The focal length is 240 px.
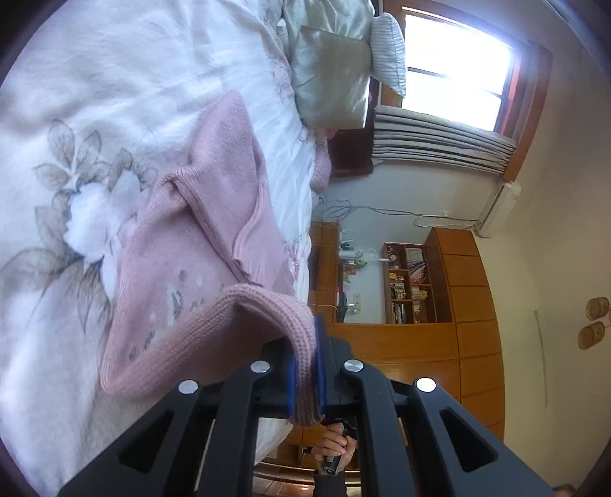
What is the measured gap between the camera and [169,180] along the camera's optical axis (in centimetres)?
16.8

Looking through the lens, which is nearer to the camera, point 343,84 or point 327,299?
point 343,84

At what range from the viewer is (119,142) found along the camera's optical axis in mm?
109

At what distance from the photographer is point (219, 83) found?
21.6 centimetres

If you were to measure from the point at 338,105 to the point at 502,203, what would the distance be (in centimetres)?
241.3

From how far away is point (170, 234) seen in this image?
17.9 cm

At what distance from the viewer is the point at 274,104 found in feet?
1.403

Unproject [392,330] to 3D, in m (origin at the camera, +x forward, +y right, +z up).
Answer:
(1.936, 0.786, -0.636)

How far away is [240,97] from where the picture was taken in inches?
9.49

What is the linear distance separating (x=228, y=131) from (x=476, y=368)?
8.061ft

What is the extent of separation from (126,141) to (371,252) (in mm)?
3079

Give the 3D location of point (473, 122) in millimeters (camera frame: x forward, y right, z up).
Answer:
(1461, 1548, 1256)

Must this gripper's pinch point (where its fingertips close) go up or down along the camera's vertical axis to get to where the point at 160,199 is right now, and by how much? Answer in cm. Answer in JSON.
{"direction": "up", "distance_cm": 8.3}

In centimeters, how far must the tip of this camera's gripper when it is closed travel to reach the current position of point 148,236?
13.2

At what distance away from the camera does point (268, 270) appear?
44.6cm

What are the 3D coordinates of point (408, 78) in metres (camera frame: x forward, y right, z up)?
(1.337, 0.840, 1.466)

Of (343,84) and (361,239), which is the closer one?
(343,84)

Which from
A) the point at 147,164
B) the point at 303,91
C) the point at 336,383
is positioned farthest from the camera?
the point at 303,91

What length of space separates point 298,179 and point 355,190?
5.322 feet

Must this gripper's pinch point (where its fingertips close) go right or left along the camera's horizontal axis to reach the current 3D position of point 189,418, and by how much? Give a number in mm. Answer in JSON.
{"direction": "left", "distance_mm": 33}

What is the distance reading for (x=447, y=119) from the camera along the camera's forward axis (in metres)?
1.397

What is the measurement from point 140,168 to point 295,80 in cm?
70.2

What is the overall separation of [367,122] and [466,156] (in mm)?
979

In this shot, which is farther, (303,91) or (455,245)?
(455,245)

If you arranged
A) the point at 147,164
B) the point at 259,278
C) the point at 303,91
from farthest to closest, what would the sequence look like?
the point at 303,91, the point at 259,278, the point at 147,164

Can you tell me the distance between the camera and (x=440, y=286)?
2.291 m

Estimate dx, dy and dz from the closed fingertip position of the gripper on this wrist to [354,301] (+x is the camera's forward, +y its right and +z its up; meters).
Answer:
(2.662, 0.603, -0.482)
